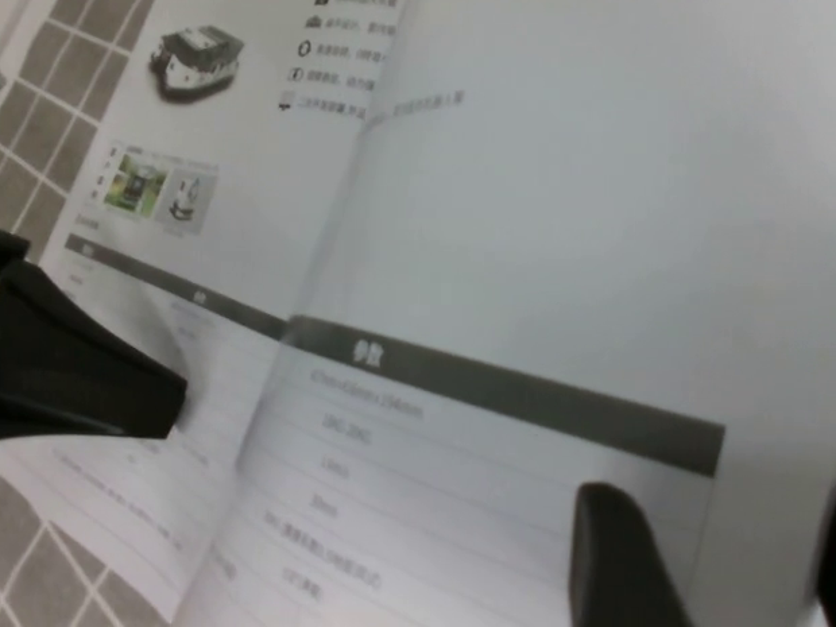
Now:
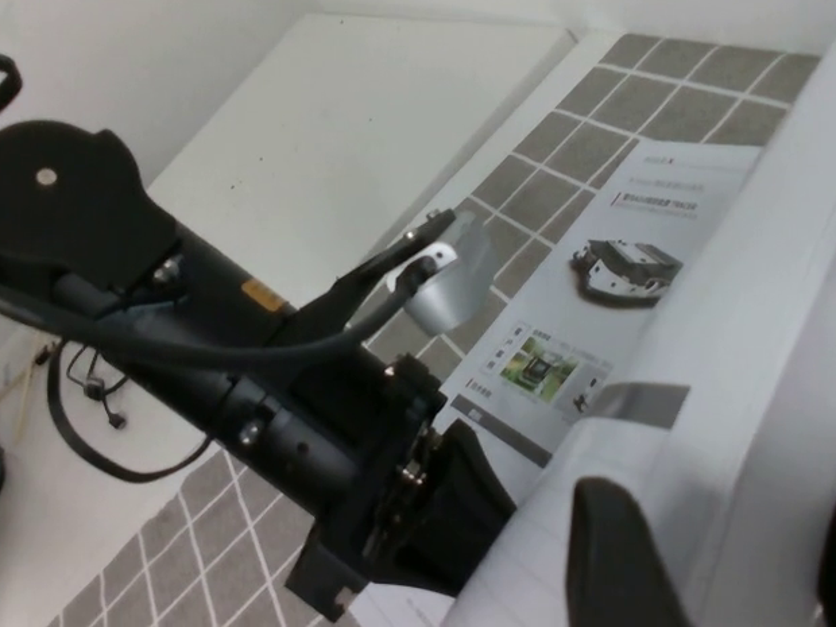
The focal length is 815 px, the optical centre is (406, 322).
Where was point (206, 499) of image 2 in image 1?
out of view
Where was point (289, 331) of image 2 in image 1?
moved
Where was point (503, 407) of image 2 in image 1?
[111, 235]
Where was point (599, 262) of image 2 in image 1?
[172, 57]
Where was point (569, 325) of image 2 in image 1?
[156, 132]
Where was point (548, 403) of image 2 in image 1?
[148, 219]
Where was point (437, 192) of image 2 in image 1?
[18, 22]
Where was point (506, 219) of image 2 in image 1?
[84, 36]
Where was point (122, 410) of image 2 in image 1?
out of view
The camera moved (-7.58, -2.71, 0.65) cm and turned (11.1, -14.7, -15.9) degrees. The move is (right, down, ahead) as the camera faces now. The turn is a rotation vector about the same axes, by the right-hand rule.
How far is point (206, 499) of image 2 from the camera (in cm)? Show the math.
Same point in image 1: out of view, so can't triangulate
Depth by eye: about 51.8 cm
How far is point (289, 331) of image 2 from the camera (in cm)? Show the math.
Same point in image 1: it moved, so can't triangulate
Depth by eye: about 29.5 cm
